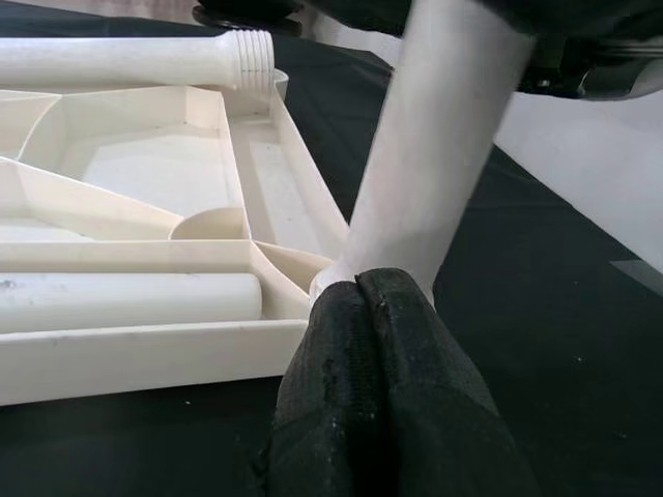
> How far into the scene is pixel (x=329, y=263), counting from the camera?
approximately 6.9 inches
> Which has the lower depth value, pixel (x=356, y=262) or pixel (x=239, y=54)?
pixel (x=356, y=262)
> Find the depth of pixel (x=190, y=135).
approximately 12.4 inches
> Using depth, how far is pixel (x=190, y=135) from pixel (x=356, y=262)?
approximately 8.8 inches
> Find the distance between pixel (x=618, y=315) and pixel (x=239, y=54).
approximately 12.9 inches
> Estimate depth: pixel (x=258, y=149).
approximately 12.5 inches
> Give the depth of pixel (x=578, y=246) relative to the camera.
approximately 13.6 inches
